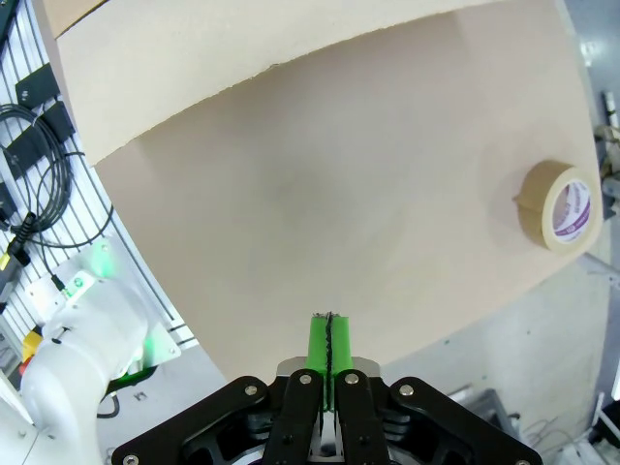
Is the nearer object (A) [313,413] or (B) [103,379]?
(A) [313,413]

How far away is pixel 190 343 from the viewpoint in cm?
58.5

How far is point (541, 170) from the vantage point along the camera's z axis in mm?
359

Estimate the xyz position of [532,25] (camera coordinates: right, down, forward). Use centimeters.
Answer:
(27.3, -26.6, 31.1)

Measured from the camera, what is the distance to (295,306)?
0.402m

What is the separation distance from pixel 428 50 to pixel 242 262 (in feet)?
1.000

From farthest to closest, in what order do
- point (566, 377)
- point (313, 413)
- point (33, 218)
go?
1. point (566, 377)
2. point (33, 218)
3. point (313, 413)

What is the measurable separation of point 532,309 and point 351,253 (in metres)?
1.673

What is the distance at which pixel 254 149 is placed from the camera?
340 mm

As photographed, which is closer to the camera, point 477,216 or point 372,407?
point 372,407

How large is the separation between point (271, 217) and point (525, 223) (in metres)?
0.309

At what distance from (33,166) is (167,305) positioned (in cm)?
33.5

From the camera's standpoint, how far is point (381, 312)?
41.6cm

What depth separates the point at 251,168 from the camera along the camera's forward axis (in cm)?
34.6

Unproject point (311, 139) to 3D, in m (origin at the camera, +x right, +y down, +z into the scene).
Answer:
(0.001, -0.103, 0.342)

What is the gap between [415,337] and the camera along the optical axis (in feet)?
1.427

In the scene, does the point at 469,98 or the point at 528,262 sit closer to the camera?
the point at 469,98

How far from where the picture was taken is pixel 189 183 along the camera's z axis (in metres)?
0.345

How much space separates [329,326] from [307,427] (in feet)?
0.172

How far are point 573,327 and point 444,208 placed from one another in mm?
2031

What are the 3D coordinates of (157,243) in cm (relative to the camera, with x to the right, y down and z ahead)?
(-16.9, 0.2, 36.3)

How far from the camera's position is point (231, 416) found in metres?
0.089

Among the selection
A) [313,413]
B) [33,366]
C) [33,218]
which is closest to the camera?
[313,413]
